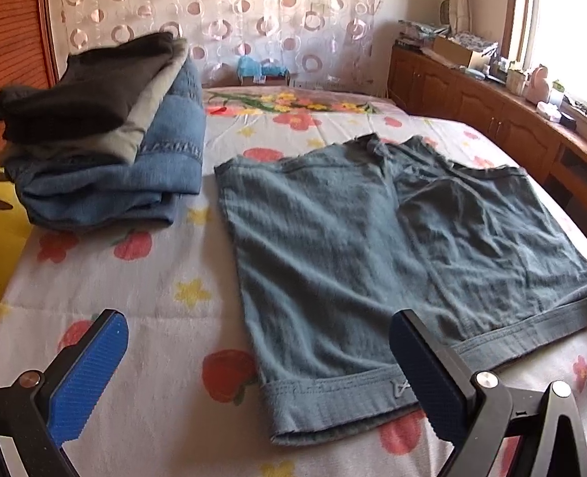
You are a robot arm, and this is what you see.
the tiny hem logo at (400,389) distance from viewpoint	6.1 in
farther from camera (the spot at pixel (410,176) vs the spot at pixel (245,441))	The spot at pixel (410,176)
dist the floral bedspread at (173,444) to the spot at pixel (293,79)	79.4 in
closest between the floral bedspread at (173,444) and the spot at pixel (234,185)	The floral bedspread at (173,444)
